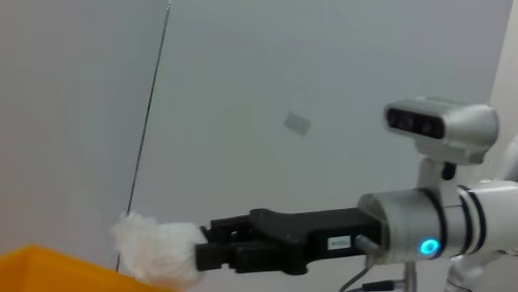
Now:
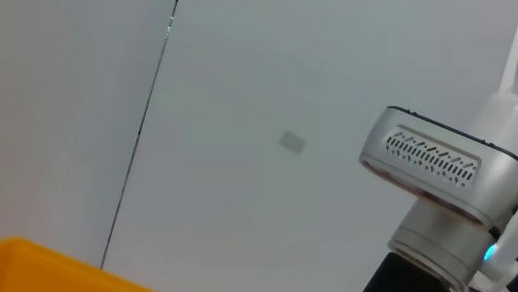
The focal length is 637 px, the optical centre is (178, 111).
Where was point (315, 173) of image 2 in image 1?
[321, 154]
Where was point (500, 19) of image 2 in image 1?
out of view
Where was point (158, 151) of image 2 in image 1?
[165, 143]
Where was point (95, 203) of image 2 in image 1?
[107, 199]
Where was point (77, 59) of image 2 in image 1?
[76, 63]
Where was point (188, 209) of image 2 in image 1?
[199, 198]
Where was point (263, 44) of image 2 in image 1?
[260, 29]
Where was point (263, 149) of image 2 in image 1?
[268, 134]
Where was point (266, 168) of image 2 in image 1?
[273, 152]
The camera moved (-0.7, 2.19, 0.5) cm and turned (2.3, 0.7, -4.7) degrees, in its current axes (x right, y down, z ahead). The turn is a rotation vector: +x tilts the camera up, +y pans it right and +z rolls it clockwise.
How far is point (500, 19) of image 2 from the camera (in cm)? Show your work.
Same point in image 1: out of view, so can't triangulate
Estimated depth ≈ 72.7 cm
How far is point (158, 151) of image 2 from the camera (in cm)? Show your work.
Same point in image 1: (165, 143)
Lens distortion: small
Without the rotation = (165, 143) rotated by (-2.3, -0.7, 4.7) degrees = (154, 167)
Parallax in y = 167 - 151 = 16 px
Pixels from centre = 167 - 111 = 56 px
Depth = (focal length × move down - pixels from centre × move ahead) / parallax = (637 × 2.19 - 56 × 0.5) / 16 = (1395.03 - 28) / 16 = 1367.03 / 16 = 85.4 cm
